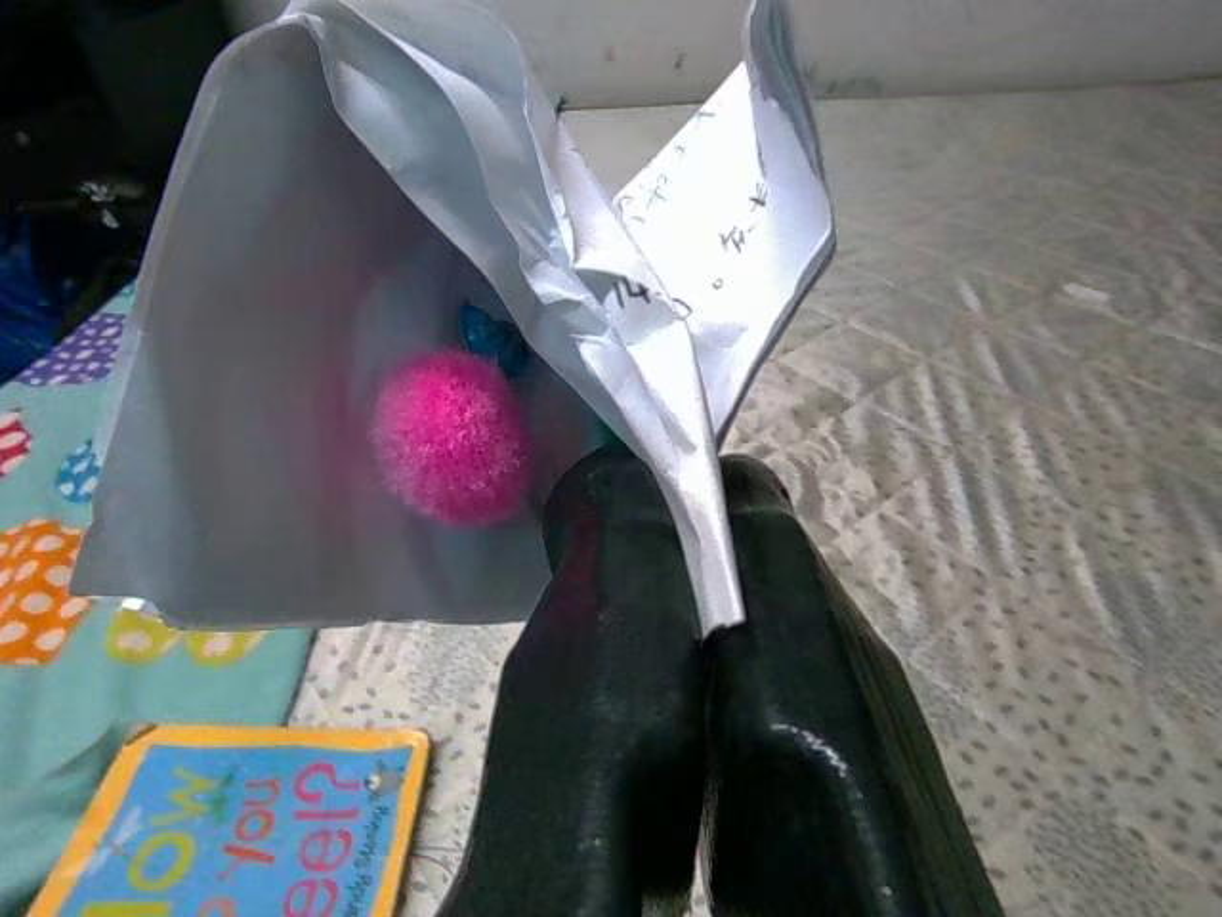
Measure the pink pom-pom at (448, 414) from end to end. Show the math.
Real span ~ 2.4 cm
Endpoints: (444, 352), (456, 523)
Span in the image = sqrt((456 - 444)**2 + (523 - 352)**2) = 171 px
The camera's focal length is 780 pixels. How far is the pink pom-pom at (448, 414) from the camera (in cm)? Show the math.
Distance from the camera = focal length * real span / span in the image = 780 * 2.4 / 171 = 10.9 cm
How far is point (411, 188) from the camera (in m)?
0.09
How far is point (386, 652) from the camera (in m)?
0.51
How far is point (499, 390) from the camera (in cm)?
10.6
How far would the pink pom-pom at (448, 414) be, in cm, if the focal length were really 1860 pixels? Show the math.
Distance from the camera = focal length * real span / span in the image = 1860 * 2.4 / 171 = 26.1 cm
